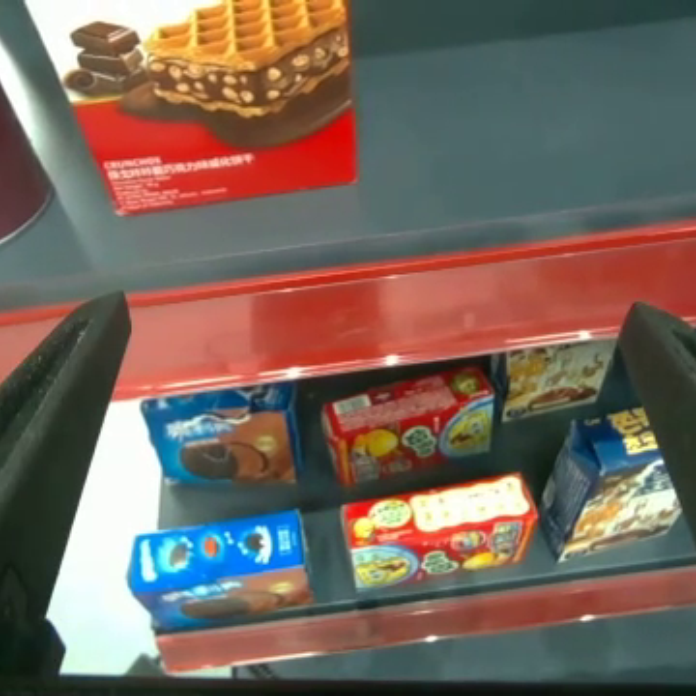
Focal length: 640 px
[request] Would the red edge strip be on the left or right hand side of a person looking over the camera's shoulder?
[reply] right
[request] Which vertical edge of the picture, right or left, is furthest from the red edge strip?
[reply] left
